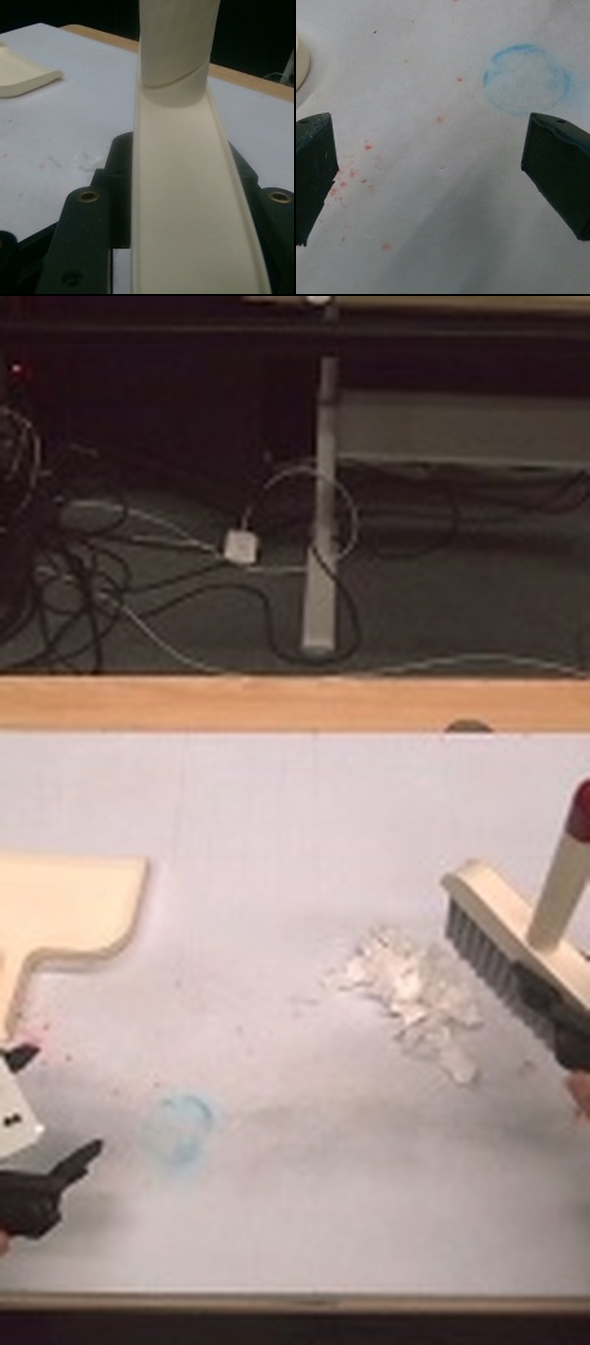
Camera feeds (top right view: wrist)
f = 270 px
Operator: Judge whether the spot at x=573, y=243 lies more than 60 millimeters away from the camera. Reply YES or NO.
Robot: YES
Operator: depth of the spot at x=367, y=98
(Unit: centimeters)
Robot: 17.3 centimeters
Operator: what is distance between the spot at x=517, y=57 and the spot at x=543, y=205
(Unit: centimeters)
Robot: 8.7 centimeters
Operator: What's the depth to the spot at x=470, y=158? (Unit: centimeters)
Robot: 14.2 centimeters
